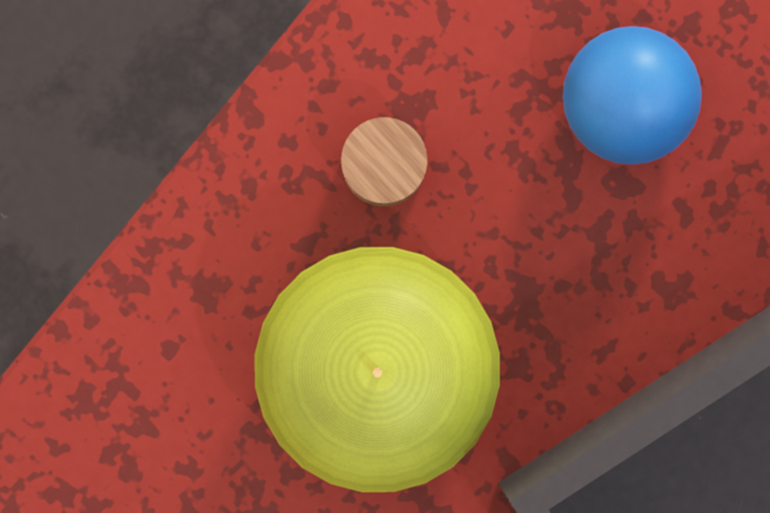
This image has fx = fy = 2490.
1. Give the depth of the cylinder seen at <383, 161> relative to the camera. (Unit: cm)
~76.8 centimeters.
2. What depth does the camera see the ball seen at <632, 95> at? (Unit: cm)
~75.2 centimeters.
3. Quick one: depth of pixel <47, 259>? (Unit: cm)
~149.7 centimeters.
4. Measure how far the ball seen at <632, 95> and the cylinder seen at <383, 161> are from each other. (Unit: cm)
~7.9 centimeters.
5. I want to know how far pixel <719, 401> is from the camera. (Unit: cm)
~79.0 centimeters.
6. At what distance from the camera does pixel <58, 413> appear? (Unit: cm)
~79.2 centimeters.
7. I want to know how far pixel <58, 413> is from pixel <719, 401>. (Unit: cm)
~21.0 centimeters.
